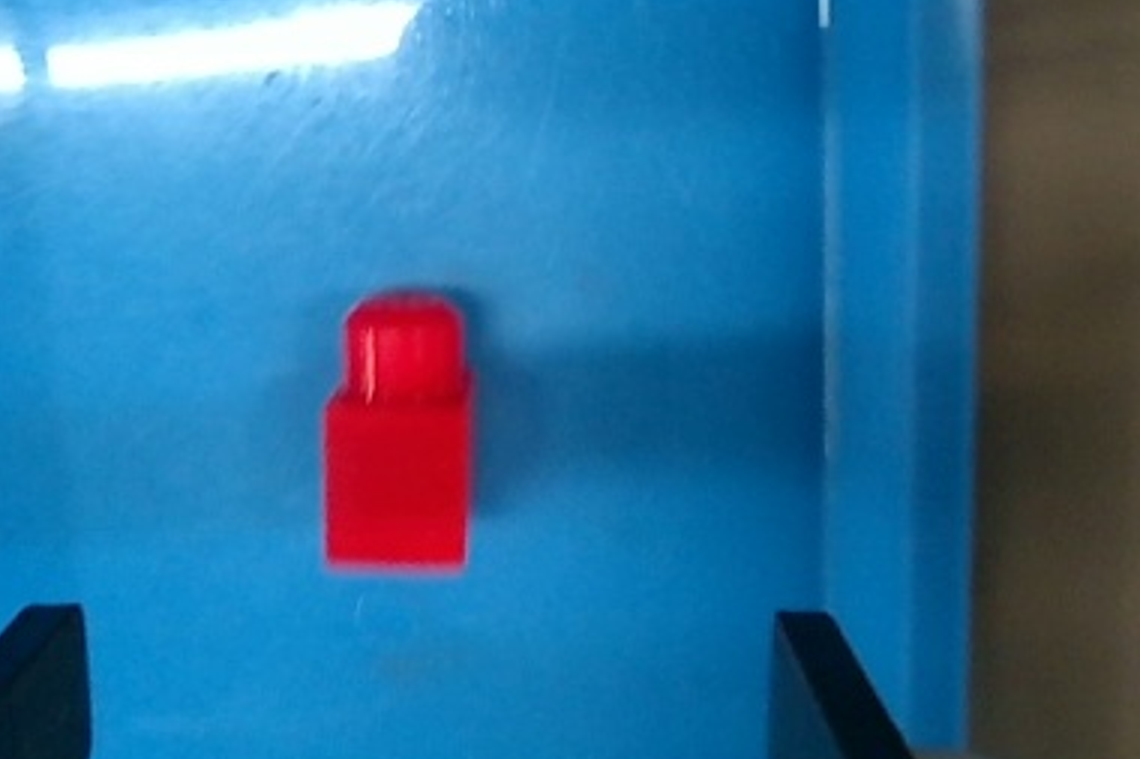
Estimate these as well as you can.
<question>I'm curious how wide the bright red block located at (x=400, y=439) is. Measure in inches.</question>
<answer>about 1.3 in</answer>
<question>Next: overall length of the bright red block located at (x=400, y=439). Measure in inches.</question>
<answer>about 2.4 in</answer>
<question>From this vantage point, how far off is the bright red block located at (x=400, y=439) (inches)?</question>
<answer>about 9.7 in</answer>
